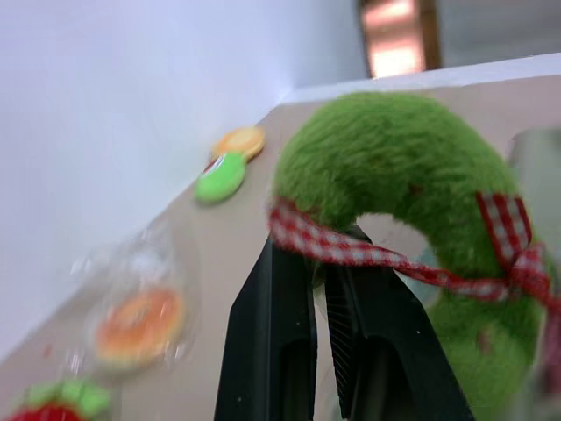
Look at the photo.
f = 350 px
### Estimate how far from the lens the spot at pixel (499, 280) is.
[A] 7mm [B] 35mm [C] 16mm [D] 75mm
D

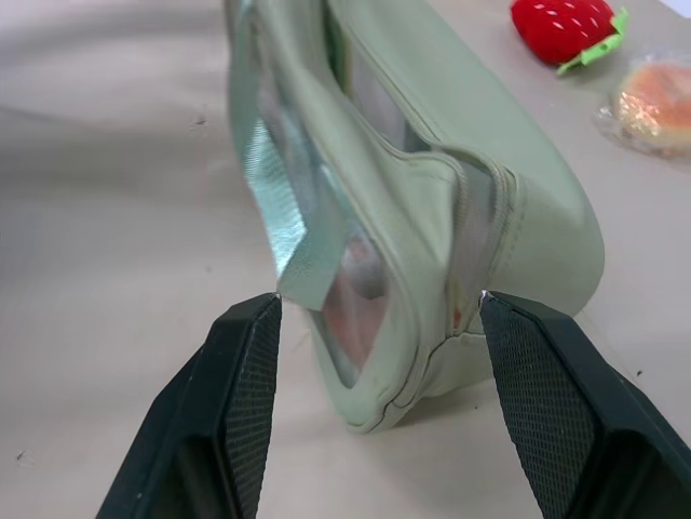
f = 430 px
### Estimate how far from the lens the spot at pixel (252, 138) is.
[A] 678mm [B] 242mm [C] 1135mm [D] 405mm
B

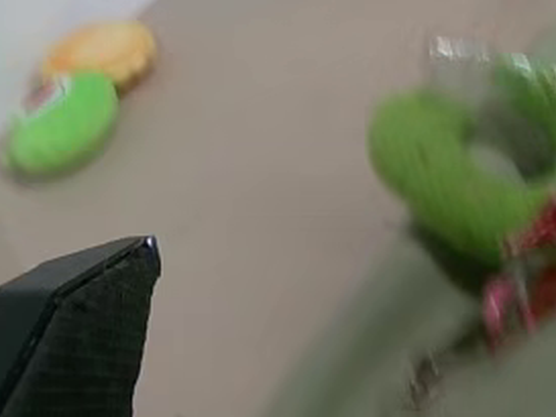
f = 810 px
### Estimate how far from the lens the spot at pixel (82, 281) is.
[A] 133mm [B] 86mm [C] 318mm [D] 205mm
B

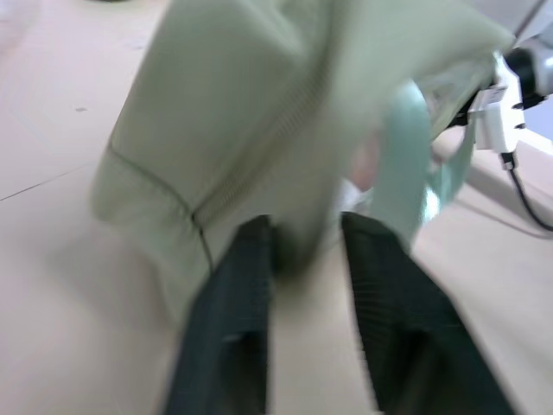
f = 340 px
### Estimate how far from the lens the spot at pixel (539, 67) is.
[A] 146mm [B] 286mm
B

